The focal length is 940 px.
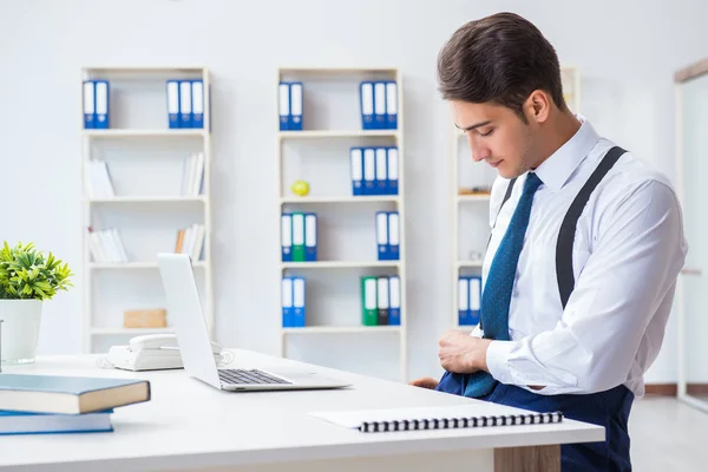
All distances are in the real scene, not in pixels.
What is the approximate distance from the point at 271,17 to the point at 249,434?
186 inches

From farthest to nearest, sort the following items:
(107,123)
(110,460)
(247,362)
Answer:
(107,123) > (247,362) > (110,460)

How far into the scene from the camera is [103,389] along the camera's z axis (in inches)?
47.6

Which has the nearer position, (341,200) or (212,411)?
(212,411)

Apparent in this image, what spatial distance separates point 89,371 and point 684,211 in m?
4.52

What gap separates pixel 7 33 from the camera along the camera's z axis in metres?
5.50

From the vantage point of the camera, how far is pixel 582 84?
5.79 m

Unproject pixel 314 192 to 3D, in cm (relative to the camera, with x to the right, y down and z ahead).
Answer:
(-24, -26, 561)

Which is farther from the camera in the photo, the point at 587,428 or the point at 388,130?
the point at 388,130

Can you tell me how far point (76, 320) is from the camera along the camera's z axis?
5516mm

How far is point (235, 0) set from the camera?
5621mm

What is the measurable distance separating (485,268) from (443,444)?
741 mm

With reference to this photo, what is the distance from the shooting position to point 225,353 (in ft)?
7.46

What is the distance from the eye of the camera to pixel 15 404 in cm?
122

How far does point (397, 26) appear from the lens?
5691 mm

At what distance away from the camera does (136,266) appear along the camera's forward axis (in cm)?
521

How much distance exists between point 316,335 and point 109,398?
441cm

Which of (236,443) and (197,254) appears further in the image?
(197,254)

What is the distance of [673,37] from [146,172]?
3.35 m

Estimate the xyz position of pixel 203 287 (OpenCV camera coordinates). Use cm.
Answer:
(-91, 31, 564)

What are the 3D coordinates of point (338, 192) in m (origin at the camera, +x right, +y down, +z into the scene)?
(-0.10, -0.26, 5.62)

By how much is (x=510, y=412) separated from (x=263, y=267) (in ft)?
14.2

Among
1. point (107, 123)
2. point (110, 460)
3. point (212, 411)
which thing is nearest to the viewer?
point (110, 460)
